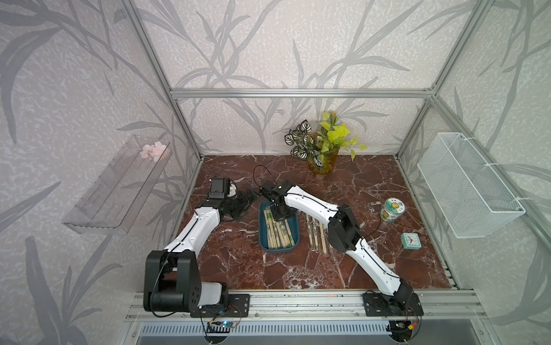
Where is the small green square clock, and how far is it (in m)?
(409, 241), 0.882 m
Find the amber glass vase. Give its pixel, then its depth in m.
(327, 160), 1.184 m
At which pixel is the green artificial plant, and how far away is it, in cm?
(323, 146), 96.9 cm
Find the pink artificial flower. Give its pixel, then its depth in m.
(159, 152), 0.770 m
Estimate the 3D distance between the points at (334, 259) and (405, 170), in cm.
70.7
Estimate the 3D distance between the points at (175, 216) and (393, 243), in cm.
101.4
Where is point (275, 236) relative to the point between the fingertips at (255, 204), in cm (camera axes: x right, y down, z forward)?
8.2, 14.2, 3.1
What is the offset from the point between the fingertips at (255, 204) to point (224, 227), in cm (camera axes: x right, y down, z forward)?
-14.7, 11.5, 6.9
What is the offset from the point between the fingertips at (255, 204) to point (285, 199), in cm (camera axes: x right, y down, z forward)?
13.0, -4.1, -17.2
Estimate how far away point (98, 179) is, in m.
0.617
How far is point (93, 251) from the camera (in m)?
0.618
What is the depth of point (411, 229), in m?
0.942
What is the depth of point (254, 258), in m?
0.859
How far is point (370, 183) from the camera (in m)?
1.106
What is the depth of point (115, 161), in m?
0.687
